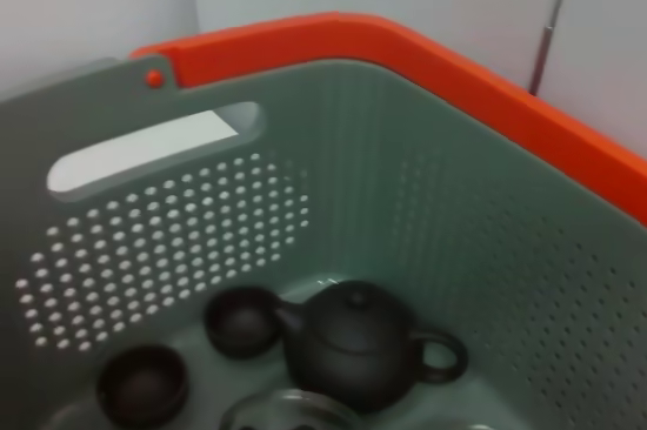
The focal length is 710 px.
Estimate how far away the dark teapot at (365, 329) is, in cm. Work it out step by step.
Actual size ≈ 7.1 cm
Endpoints: (348, 282), (393, 402)
Size in pixels = √((393 - 348)² + (402 - 282)²) = 128 px
Distance from the camera = focal length × actual size / size in pixels = 710 × 7.1 / 128 = 39.4 cm
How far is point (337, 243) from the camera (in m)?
0.474
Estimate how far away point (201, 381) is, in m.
0.416
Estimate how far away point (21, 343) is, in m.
0.362
